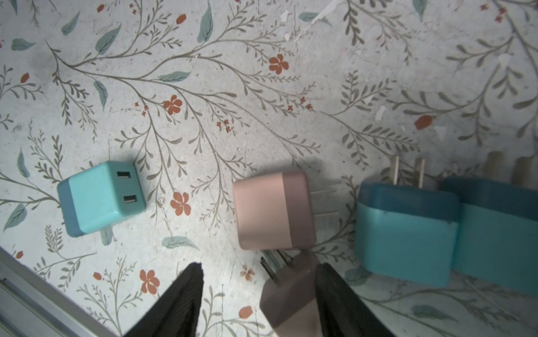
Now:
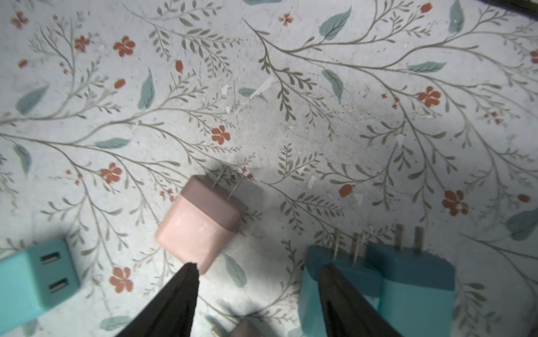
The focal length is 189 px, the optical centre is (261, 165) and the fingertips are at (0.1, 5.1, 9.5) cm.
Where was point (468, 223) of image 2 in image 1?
out of view
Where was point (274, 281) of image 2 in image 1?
[331, 217]
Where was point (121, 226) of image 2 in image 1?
[181, 154]
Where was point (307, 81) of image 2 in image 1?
out of view
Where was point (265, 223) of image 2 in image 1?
[324, 156]
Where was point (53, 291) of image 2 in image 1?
[126, 202]
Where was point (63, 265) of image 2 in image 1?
[133, 184]
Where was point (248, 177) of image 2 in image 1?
[307, 108]
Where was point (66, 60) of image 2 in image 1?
[135, 1]
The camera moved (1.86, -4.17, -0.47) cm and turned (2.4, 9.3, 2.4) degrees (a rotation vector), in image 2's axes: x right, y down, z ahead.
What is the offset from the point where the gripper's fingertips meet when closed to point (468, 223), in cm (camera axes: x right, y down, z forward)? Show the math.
Same point in image 1: out of view, so can't triangulate
Depth ≈ 13.7 cm
Right of the camera ≈ 15.1 cm
Down from the camera ≈ 3.9 cm
From the fingertips = (right, down, depth) - fingertips = (15.1, 3.9, 13.7) - (0.1, 5.1, 9.5) = (15.0, -1.2, 4.2) cm
Would the fingertips close on that exact spot? no
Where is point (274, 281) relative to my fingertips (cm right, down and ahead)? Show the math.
Same point in image 1: (331, 217)
Lens distortion: small
Corrected for the turn = (331, 217) rotated by (-2.4, -9.3, -2.4) degrees = (301, 221)
Disparity in y = 221 - 281 = -60 px
Pixels from centre = 221 - 165 = 56 px
Depth = (focal length * move down - pixels from centre * move ahead) / disparity = (189 * (-4.17) - 56 * (-0.47)) / (-60) = (-788.13 - (-26.32)) / (-60) = -761.81 / (-60) = 12.7 cm
Right of the camera ≈ 0.9 cm
Down from the camera ≈ 7.2 cm
From the fingertips = (right, down, depth) - fingertips = (0.9, 7.2, 12.7) - (0.1, 5.1, 9.5) = (0.8, 2.1, 3.2) cm
Would the fingertips close on that exact spot? no
